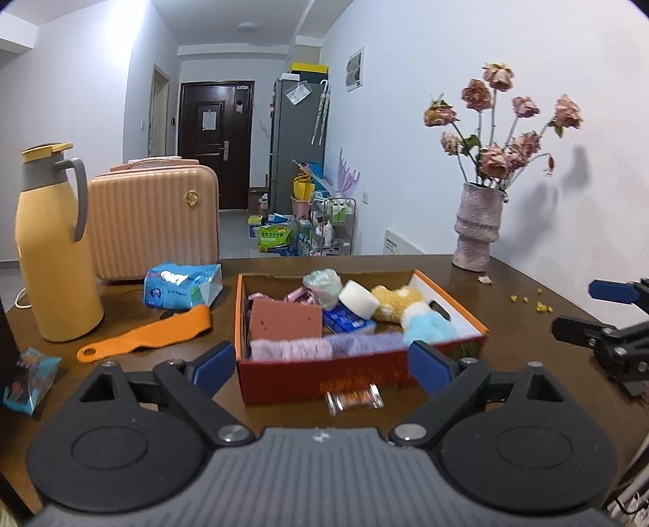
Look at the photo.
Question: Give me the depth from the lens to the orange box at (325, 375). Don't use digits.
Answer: three hundred twenty-two millimetres

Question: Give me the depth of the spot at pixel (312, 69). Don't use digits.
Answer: two thousand seven hundred seventy-three millimetres

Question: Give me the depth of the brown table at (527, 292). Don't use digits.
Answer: six hundred seventy-five millimetres

